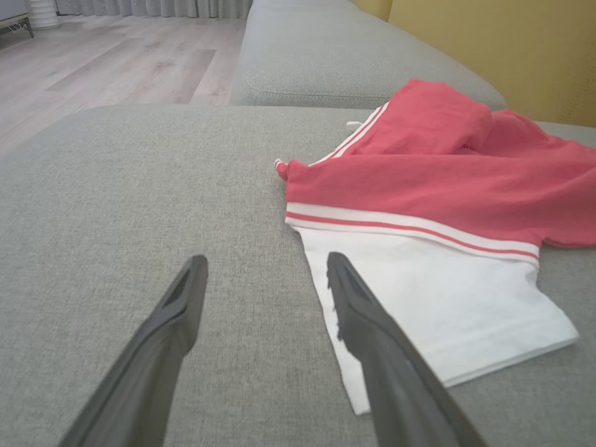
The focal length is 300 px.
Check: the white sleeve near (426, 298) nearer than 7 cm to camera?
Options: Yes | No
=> No
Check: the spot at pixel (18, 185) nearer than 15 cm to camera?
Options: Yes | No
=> No
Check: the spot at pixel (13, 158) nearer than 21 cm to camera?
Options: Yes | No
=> No
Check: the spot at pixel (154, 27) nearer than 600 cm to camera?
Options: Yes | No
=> Yes
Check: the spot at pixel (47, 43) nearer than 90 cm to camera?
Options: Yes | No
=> No
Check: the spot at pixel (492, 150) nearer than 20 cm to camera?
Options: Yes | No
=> No
